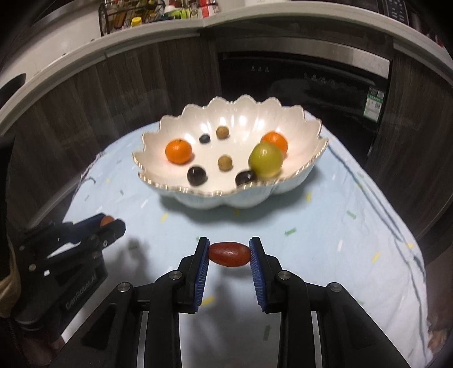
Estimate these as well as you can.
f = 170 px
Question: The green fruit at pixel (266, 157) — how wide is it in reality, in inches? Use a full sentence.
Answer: From the image, the width of the green fruit at pixel (266, 157) is estimated at 1.7 inches.

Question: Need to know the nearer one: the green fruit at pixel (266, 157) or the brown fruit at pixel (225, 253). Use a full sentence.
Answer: Comparing how far the green fruit at pixel (266, 157) and the brown fruit at pixel (225, 253) are from the camera, the nearer is the brown fruit.

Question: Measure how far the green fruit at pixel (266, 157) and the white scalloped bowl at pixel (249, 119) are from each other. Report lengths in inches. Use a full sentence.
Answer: The green fruit at pixel (266, 157) and the white scalloped bowl at pixel (249, 119) sit about 6.3 inches from each other.

